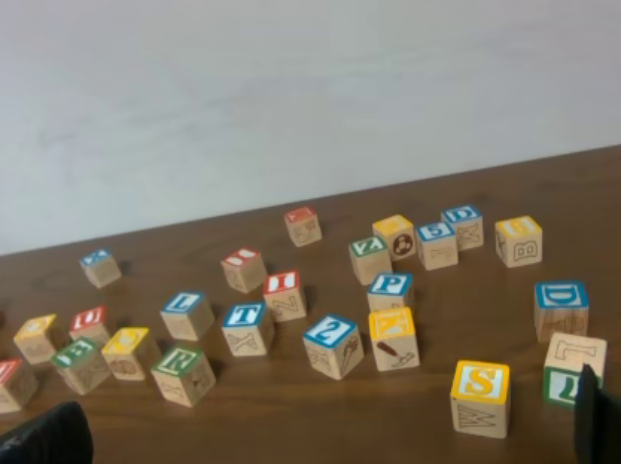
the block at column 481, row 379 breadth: 1.2in
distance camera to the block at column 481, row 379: 10.9in
